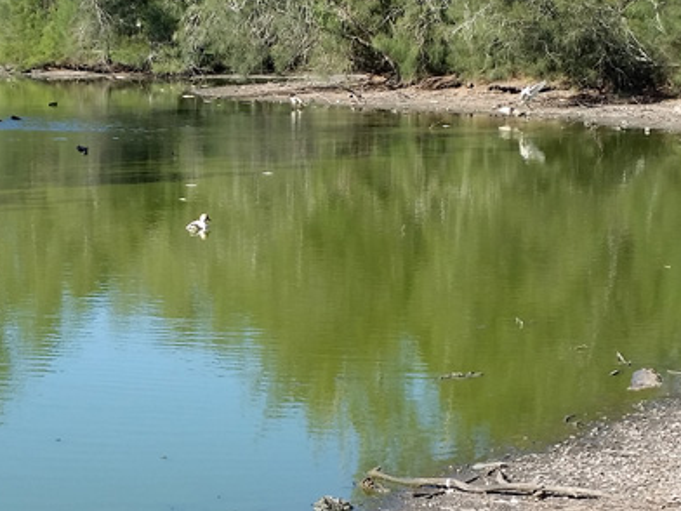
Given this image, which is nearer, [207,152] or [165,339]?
[165,339]

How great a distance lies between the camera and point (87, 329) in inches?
551

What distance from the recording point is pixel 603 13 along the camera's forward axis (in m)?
40.7

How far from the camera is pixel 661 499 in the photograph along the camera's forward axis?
768 cm

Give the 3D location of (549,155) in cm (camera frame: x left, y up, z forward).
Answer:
(-509, 243, 3060)

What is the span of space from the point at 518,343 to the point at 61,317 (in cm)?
526

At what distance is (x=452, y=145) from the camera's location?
32.9 m

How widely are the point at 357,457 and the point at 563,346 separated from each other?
377cm

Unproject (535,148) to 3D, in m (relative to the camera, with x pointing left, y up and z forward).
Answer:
(-4.98, 2.72, 32.07)

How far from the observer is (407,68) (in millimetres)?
48442

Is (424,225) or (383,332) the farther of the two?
(424,225)

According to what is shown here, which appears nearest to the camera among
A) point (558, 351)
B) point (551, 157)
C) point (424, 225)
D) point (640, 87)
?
point (558, 351)

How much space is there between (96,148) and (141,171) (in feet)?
14.3

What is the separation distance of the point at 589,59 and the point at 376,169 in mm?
16838

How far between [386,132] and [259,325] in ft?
74.7

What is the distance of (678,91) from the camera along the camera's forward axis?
42.0 meters

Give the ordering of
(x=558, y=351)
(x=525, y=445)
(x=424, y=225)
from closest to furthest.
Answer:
1. (x=525, y=445)
2. (x=558, y=351)
3. (x=424, y=225)

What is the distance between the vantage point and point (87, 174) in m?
26.9

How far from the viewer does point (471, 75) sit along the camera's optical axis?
47678 mm

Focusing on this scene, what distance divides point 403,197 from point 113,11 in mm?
39288

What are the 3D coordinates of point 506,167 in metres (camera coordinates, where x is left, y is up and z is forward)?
(-3.71, 1.96, 28.17)

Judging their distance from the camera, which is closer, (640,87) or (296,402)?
(296,402)

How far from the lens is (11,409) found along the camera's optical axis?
1108 centimetres
